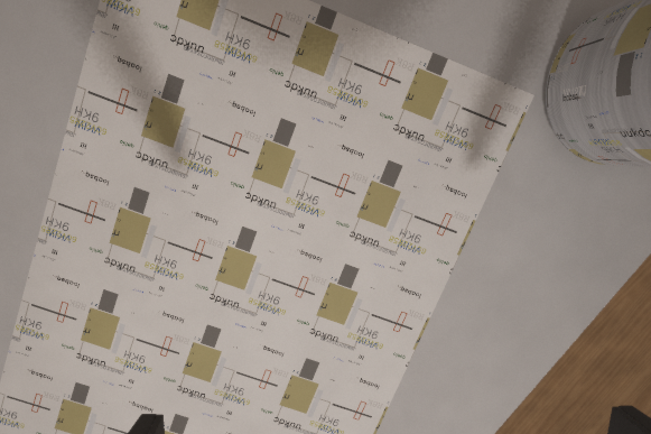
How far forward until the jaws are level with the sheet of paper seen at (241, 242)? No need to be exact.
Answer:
The sheet of paper seen at (241, 242) is 13 cm ahead.
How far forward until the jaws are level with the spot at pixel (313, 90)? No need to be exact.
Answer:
The spot at pixel (313, 90) is 13 cm ahead.
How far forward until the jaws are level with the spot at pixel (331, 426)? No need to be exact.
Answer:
The spot at pixel (331, 426) is 13 cm ahead.
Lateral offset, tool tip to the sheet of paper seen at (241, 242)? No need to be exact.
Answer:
Looks like 5 cm to the left.
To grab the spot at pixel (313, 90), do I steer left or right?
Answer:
Left, judging by the image.
